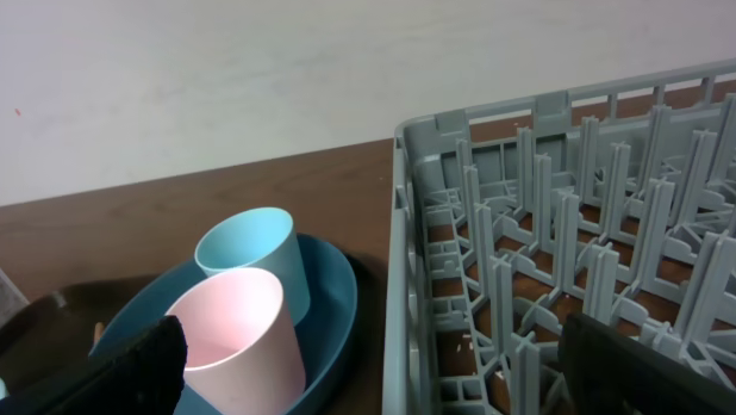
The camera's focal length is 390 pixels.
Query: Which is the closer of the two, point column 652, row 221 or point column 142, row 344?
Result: Going with point column 142, row 344.
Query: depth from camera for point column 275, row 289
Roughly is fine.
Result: Roughly 233 millimetres.
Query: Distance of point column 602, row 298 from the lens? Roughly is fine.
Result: About 218 millimetres.
